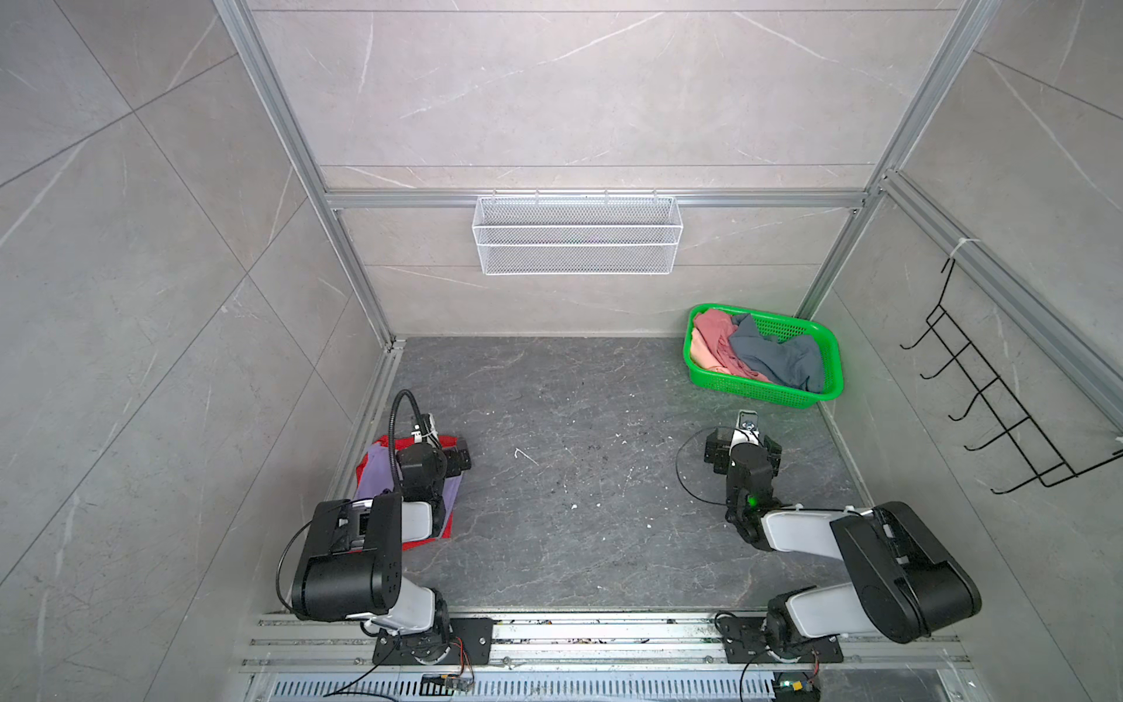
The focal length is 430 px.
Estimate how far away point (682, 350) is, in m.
1.07
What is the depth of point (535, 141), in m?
0.85
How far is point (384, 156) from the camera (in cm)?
87.7
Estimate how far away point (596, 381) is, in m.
1.13
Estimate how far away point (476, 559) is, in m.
0.84
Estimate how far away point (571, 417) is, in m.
1.06
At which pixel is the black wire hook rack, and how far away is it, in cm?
(950, 333), 76.3 cm
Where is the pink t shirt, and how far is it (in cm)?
(712, 347), 105.9 cm
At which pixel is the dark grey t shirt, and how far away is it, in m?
(796, 362), 1.080 m
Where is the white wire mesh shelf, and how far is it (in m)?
(504, 240), 0.895 m
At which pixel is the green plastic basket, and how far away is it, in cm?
(771, 325), 115.9 cm
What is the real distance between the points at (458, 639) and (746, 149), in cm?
108.2
